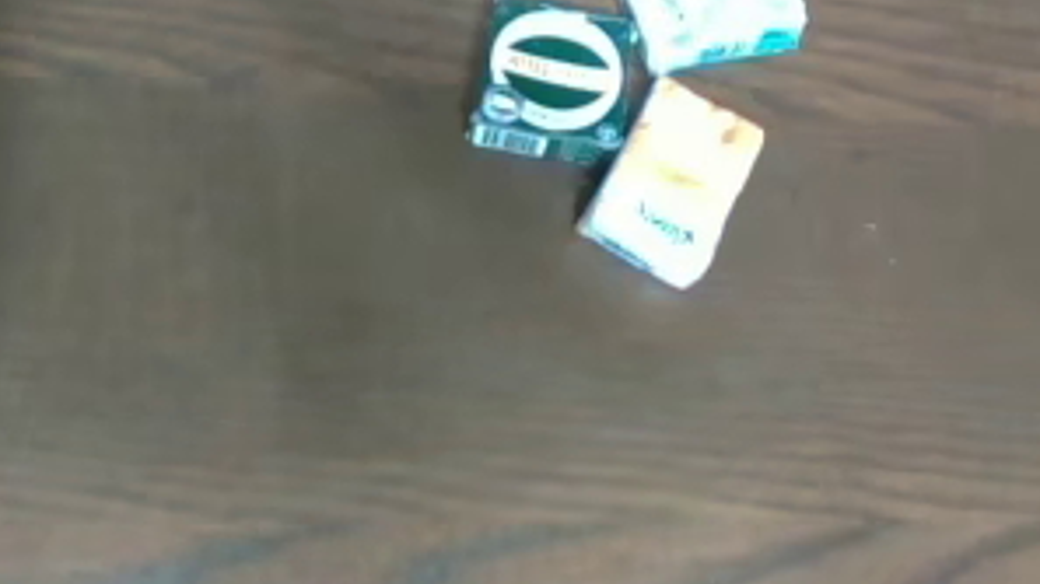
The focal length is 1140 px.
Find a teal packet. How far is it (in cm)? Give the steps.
Pixel: (558, 106)
Edges: (543, 160), (574, 9)
Span in the image = √((574 − 543)² + (160 − 9)²) = 154 px
Actual span ≈ 6.7 cm
Depth = focal length × actual span / span in the image = 1140 × 6.7 / 154 = 49.6 cm
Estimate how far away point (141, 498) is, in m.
0.422
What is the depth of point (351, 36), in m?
0.498
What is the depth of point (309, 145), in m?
0.478
